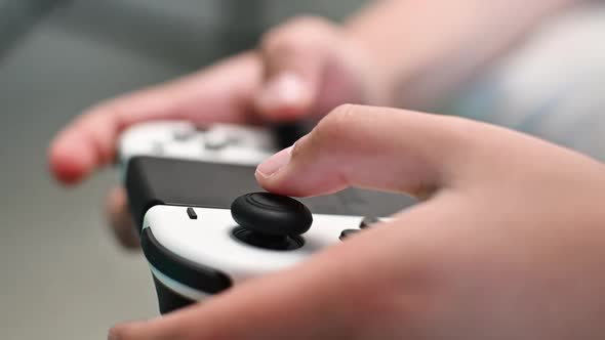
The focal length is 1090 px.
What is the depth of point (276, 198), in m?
0.246
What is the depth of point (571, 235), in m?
0.215
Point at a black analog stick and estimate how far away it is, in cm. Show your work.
Location: (270, 220)
Endpoints: (231, 213), (309, 227)
Apparent size = √((309 - 231)² + (227 - 213)²) = 79 px
Physical size ≈ 1.8 cm
Depth = focal length · physical size / apparent size = 1090 · 1.8 / 79 = 24.8 cm
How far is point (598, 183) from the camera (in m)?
0.224
